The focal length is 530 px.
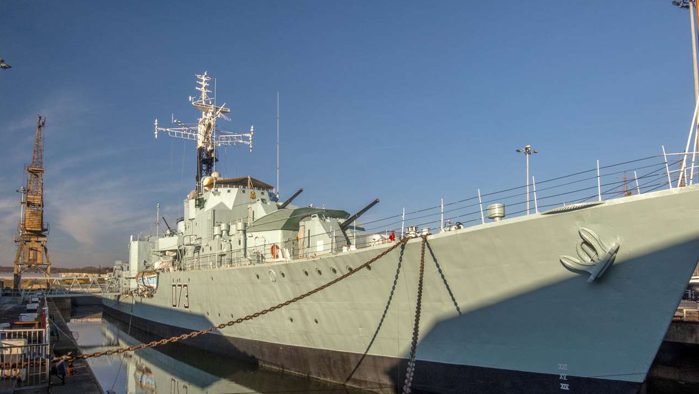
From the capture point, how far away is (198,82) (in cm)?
2579

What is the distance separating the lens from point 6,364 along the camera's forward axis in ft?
36.1

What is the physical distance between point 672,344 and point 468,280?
1003 centimetres

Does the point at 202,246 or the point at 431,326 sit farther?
the point at 202,246

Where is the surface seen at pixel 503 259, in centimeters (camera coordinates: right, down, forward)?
(271, 110, 914)

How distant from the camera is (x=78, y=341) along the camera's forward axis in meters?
24.9

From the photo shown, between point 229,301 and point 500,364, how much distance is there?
9318 millimetres

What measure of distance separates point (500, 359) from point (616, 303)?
2301 mm

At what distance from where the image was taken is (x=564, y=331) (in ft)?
28.9

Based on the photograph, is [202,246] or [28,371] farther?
[202,246]

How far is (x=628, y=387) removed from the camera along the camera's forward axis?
8.36m

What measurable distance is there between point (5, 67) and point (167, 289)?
54.7ft

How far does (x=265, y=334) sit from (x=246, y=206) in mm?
6205

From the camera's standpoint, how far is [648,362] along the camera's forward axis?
8.22 meters

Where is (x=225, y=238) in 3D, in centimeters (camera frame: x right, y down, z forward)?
(-421, 144, 1812)

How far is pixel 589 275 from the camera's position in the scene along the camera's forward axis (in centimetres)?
841

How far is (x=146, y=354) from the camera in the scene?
21.6 metres

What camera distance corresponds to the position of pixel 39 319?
44.5ft

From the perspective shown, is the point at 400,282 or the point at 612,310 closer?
the point at 612,310

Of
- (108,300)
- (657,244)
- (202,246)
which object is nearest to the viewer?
(657,244)

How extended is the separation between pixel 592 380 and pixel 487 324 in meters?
1.91

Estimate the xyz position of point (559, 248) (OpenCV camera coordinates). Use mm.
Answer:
(3487, 854, 8612)

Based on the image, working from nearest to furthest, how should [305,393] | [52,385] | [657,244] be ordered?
[657,244] < [52,385] < [305,393]
